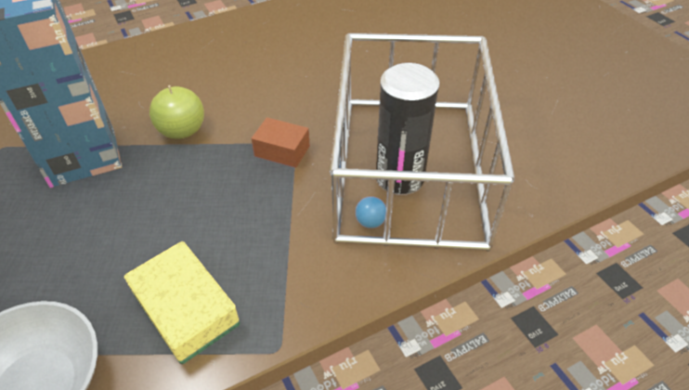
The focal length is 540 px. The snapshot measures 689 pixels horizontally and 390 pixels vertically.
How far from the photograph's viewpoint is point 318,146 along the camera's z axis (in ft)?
2.064

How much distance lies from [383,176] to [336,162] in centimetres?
4.3

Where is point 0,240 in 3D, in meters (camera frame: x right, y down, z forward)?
(-0.346, 0.046, 0.538)

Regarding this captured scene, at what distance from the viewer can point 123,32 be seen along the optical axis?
2.317 m

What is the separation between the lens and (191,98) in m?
0.611

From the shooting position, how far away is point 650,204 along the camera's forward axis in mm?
1646

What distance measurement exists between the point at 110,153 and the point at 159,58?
0.221 metres

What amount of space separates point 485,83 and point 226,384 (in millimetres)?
389

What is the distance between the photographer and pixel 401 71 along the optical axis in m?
0.500

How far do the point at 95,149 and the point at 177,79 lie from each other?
0.183 m

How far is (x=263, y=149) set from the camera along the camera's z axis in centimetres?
60.2

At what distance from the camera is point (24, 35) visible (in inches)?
18.38

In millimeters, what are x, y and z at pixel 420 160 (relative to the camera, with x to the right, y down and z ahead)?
(75, -35, 541)

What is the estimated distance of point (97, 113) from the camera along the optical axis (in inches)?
21.54

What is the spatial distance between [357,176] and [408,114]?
8.0cm

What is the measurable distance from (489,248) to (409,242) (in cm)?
7.7

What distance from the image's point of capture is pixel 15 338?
45.2 cm

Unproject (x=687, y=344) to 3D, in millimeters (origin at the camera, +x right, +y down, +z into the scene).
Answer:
(835, 365, 1345)
